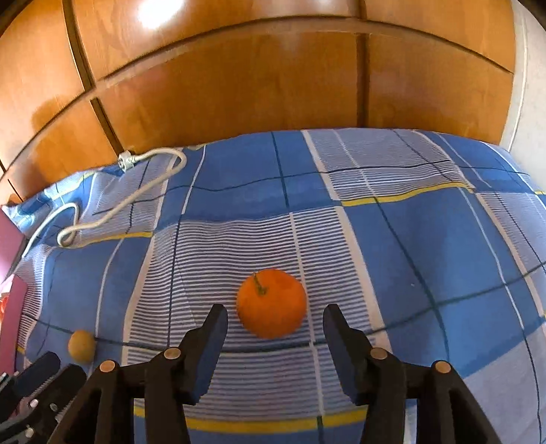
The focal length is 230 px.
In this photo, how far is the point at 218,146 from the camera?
0.905 ft

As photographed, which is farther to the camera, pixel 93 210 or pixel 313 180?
pixel 93 210

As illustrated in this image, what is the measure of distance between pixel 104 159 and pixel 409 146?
1.533ft

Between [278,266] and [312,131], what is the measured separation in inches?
7.75

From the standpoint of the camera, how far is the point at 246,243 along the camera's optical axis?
0.567 ft

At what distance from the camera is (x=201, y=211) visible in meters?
0.198

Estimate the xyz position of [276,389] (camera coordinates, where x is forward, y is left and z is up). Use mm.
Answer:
(99, -2, -89)

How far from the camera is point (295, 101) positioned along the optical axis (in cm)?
28.9

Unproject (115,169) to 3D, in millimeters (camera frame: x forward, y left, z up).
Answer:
(308, 258, 94)

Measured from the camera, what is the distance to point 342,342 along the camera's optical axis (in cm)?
7.7

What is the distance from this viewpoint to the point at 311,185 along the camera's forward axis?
208 millimetres

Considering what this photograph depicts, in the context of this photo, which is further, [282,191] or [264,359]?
[282,191]

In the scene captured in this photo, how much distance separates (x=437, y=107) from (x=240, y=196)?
357mm

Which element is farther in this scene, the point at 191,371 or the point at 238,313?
the point at 238,313

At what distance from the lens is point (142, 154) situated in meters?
0.290

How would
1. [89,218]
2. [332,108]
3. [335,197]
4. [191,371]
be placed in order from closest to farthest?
[191,371] → [335,197] → [89,218] → [332,108]

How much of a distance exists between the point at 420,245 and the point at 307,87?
24.7 cm

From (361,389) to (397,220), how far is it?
0.475 feet

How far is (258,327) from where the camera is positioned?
0.110 meters

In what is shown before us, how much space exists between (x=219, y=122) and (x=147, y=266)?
225 millimetres

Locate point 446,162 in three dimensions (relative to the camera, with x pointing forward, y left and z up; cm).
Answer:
(21.6, -21.1, 8.0)

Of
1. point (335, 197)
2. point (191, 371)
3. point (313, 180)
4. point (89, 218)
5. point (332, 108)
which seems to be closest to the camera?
point (191, 371)

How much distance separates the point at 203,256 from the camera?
0.544 ft
